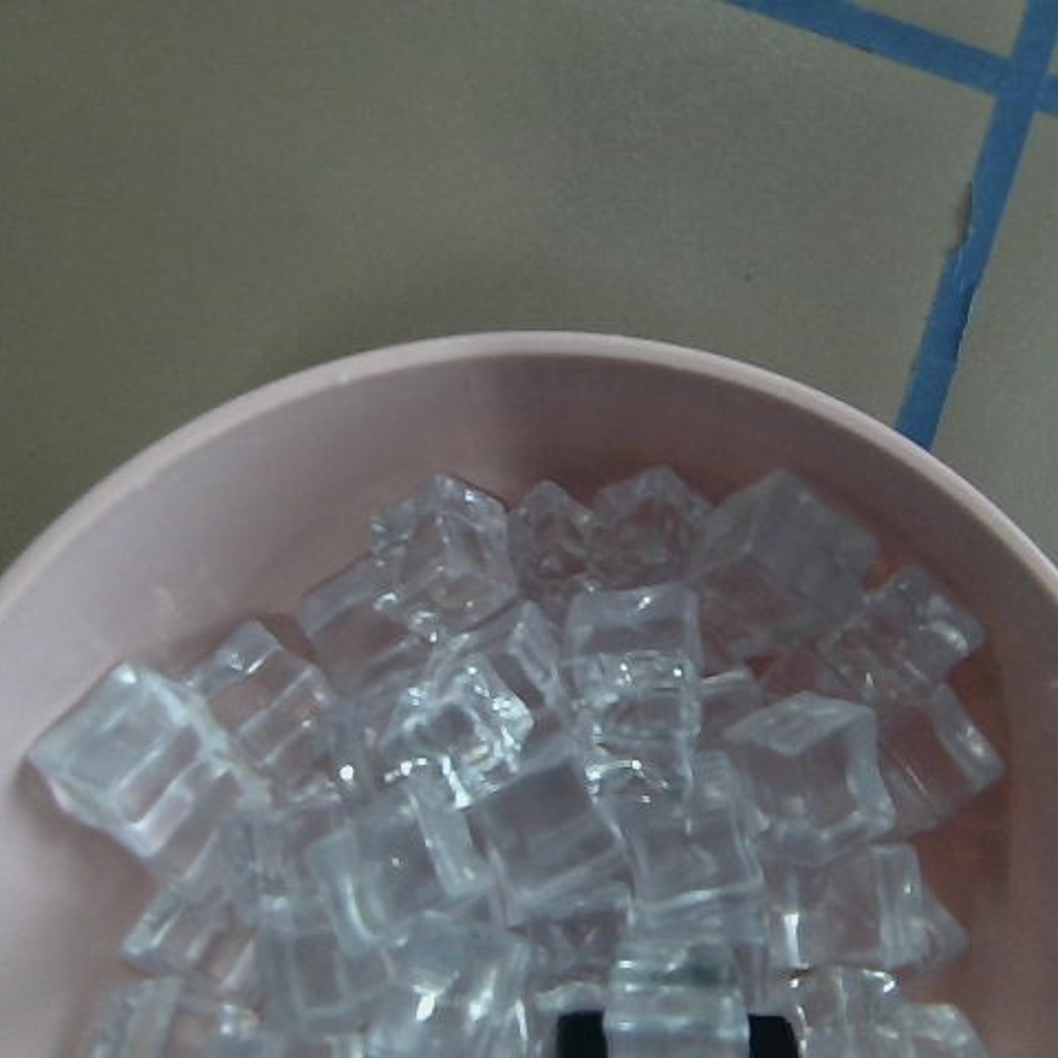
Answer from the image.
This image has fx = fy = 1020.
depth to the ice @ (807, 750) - 188 millimeters.
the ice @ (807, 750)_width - 24 millimeters.
